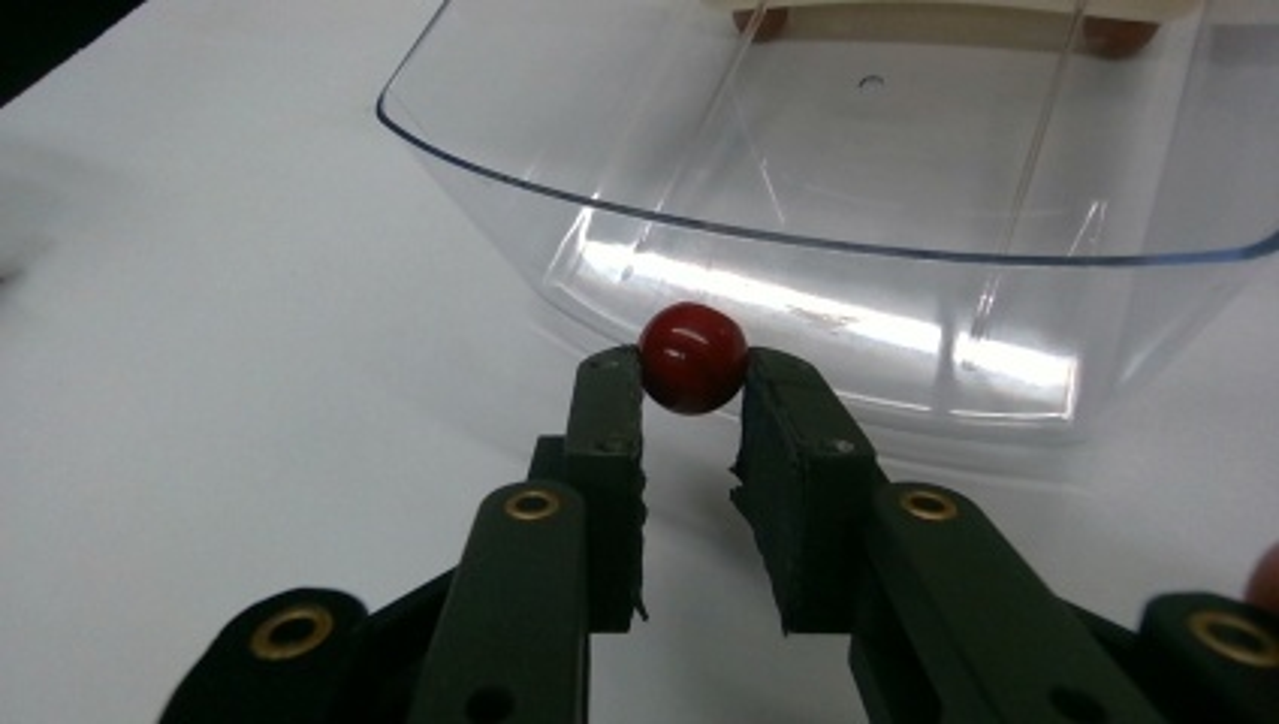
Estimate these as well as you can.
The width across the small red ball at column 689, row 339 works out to 1.5 centimeters.
